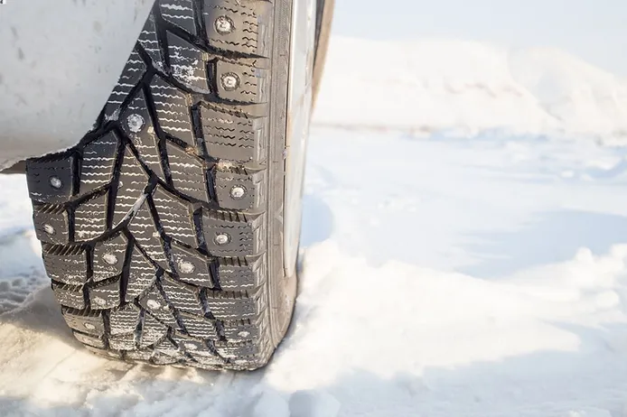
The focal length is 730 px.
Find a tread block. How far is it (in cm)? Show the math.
Location: (143, 133)
Opposite edges: (133, 99), (162, 179)
Size in the image = √((162 − 133)² + (179 − 99)²) = 85 px
Actual size ≈ 7.5 cm
Depth = focal length × actual size ÷ size in the image = 730 × 7.5 ÷ 85 = 64.4 cm
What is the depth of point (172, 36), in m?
0.620
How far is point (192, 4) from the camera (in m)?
0.616
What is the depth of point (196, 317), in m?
0.752
